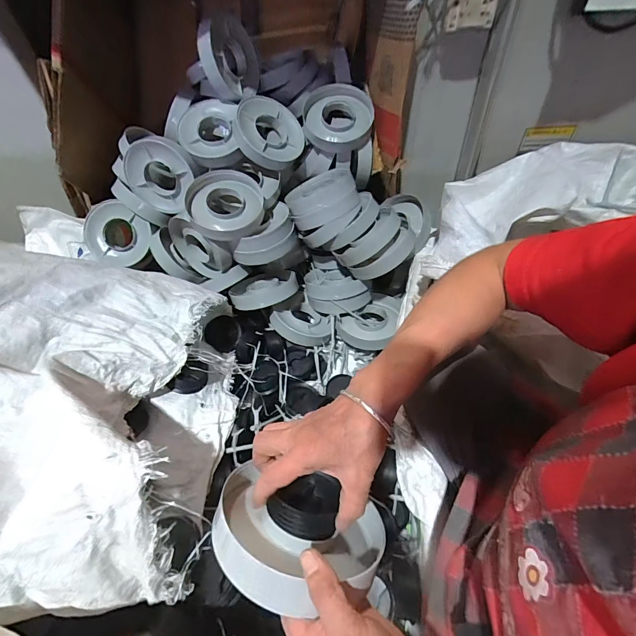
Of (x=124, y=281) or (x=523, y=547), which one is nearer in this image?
(x=523, y=547)

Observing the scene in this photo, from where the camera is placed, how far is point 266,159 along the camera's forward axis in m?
0.75

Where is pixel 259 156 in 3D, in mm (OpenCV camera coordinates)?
(-126, -345, 750)

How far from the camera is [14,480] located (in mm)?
389

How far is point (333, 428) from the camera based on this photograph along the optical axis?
300 millimetres

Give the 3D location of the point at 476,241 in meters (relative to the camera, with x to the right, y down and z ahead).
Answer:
(0.249, -0.121, 0.552)

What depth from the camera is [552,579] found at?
0.21m

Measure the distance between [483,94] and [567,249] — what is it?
2.281 ft

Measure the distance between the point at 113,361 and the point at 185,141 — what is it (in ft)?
1.74

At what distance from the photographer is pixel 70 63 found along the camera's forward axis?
0.79 m

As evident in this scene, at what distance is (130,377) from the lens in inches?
21.78

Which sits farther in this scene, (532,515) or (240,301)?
(240,301)

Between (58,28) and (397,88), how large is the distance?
749 millimetres

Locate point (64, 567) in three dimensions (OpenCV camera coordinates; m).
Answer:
(-0.276, 0.272, 0.382)

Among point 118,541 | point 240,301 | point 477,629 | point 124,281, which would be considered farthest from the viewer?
point 240,301

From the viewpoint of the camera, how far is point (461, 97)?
0.79m

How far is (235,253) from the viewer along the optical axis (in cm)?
74.8

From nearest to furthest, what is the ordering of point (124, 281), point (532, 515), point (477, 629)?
point (532, 515) → point (477, 629) → point (124, 281)

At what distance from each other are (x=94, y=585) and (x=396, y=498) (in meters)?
0.43

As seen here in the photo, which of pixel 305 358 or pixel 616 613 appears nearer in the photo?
pixel 616 613

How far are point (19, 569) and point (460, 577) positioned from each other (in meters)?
0.47

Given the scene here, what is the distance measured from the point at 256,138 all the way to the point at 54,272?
1.557 feet

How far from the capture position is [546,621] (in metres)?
0.21
